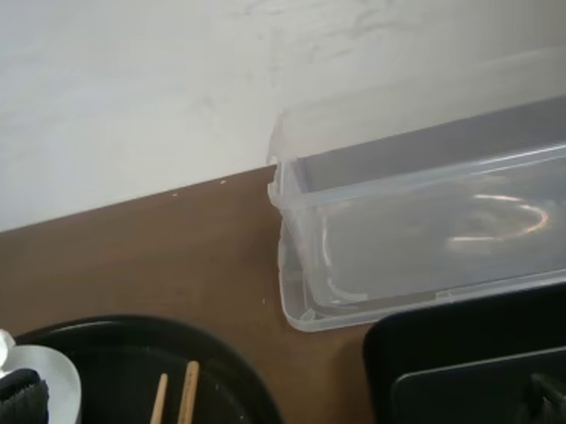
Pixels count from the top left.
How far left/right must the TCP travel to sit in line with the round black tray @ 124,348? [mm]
Should be 120 millimeters left.

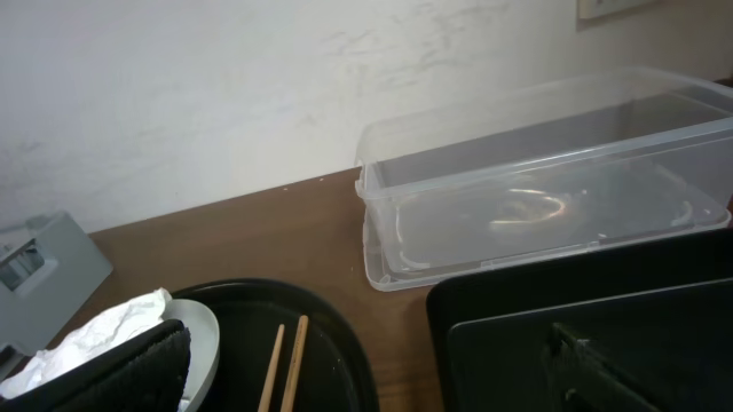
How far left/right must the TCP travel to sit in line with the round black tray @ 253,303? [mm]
Should be 114 millimeters left.

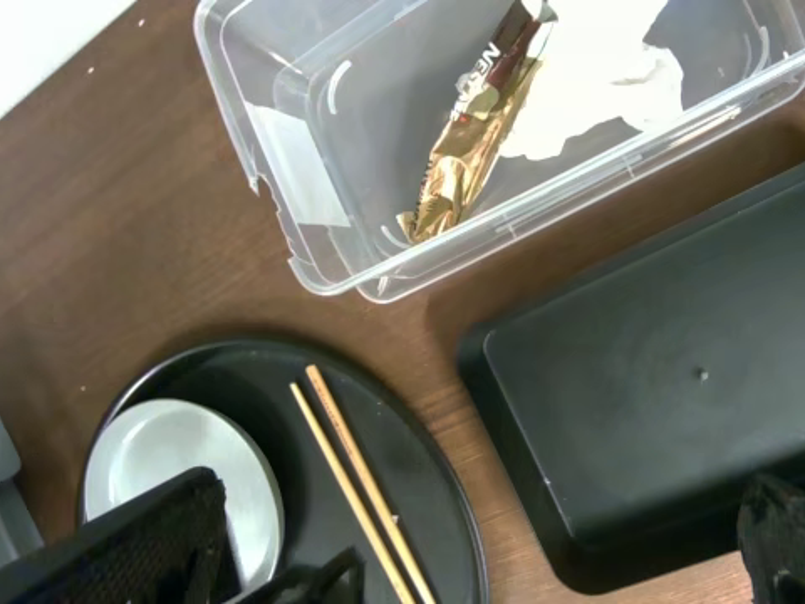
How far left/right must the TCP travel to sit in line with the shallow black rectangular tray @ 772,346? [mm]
Should be 180 millimeters right.

